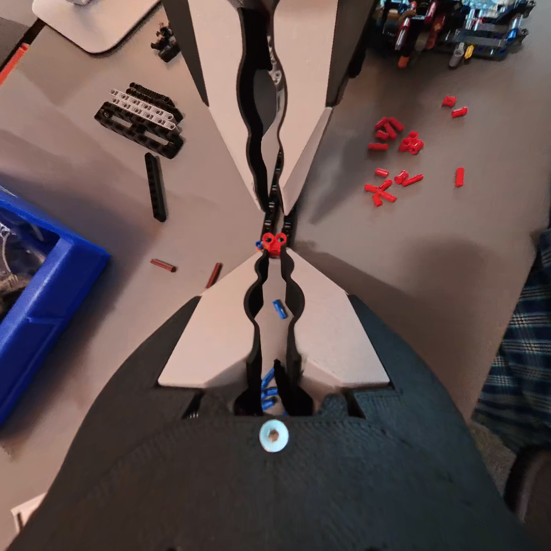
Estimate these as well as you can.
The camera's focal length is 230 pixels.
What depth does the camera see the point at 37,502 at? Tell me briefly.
The point at 37,502 sits about 18.0 centimetres away.

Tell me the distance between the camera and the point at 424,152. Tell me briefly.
About 19.2 centimetres.

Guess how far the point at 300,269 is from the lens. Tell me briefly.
Depth: 11.1 centimetres.

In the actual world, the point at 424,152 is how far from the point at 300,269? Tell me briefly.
Somewhere around 17.1 centimetres.

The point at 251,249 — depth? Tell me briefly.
The point at 251,249 sits about 19.8 centimetres away.

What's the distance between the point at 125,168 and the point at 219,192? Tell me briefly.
It comes to 10.7 centimetres.

